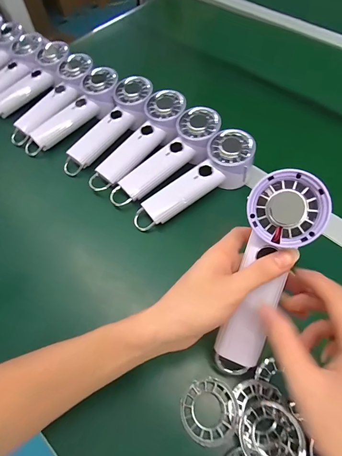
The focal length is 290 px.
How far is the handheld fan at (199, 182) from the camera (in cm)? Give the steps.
Opposite edges: (141, 231), (247, 133)
True size ≈ 20.2 cm
Size in the image = √((247 − 141)² + (231 − 133)²) = 144 px
Distance from the camera = focal length × true size ÷ size in the image = 290 × 20.2 ÷ 144 = 40.7 cm
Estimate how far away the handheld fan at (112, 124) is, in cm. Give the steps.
Opposite edges: (146, 78), (72, 177)
True size ≈ 20.2 cm
Size in the image = √((146 − 72)² + (177 − 78)²) = 124 px
Distance from the camera = focal length × true size ÷ size in the image = 290 × 20.2 ÷ 124 = 47.2 cm
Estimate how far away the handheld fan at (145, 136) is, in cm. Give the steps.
Opposite edges: (176, 91), (100, 191)
True size ≈ 19.7 cm
Size in the image = √((176 − 100)² + (191 − 91)²) = 126 px
Distance from the camera = focal length × true size ÷ size in the image = 290 × 19.7 ÷ 126 = 45.3 cm
